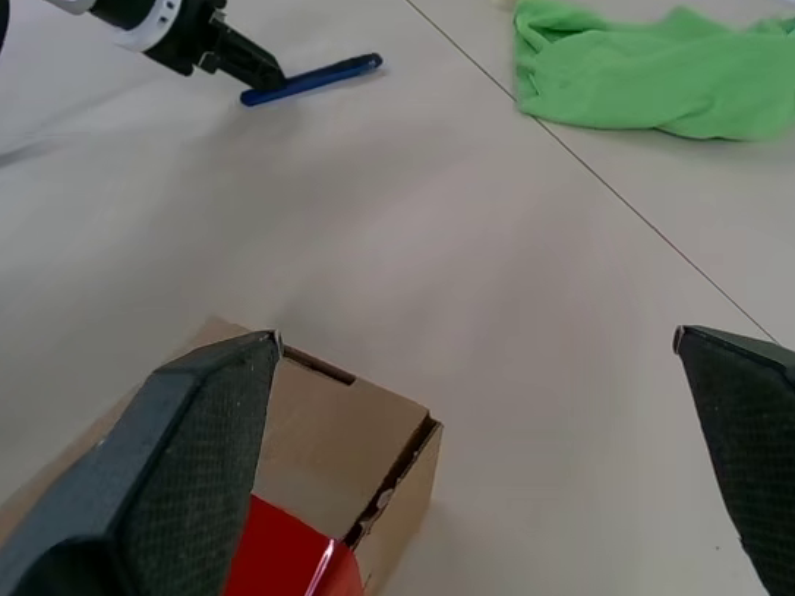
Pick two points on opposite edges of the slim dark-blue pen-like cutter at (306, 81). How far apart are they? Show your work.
True span ≈ 12.0 cm
Endpoints: (240, 101), (381, 60)
Span in the image = sqrt((381 - 240)^2 + (101 - 60)^2) = 147 px
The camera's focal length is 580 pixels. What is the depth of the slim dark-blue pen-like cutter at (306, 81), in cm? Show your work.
Depth = focal length * true span / span in the image = 580 * 12.0 / 147 = 47.3 cm
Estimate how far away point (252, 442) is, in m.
0.093
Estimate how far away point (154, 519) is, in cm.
5.9
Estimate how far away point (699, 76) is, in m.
0.404
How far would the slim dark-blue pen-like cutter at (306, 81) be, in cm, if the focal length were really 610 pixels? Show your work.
Depth = focal length * true span / span in the image = 610 * 12.0 / 147 = 49.8 cm
